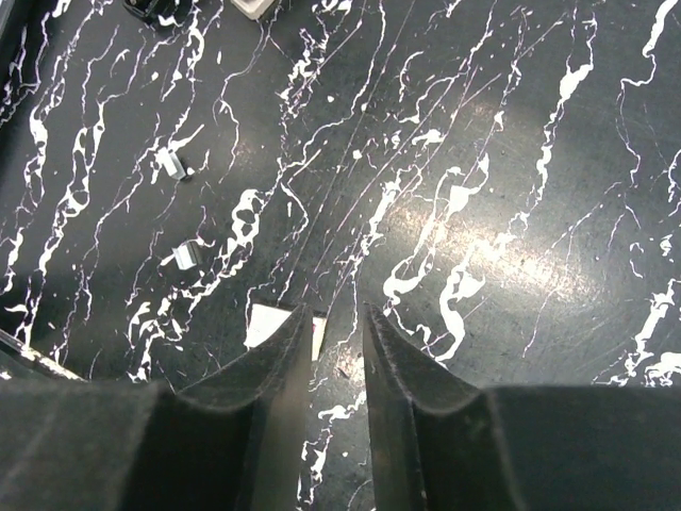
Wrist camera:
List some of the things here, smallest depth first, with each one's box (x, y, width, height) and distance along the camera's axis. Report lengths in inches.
1. small gray block: [156, 148, 31, 32]; 13.0 in
2. small gray block: [172, 241, 29, 29]; 13.1 in

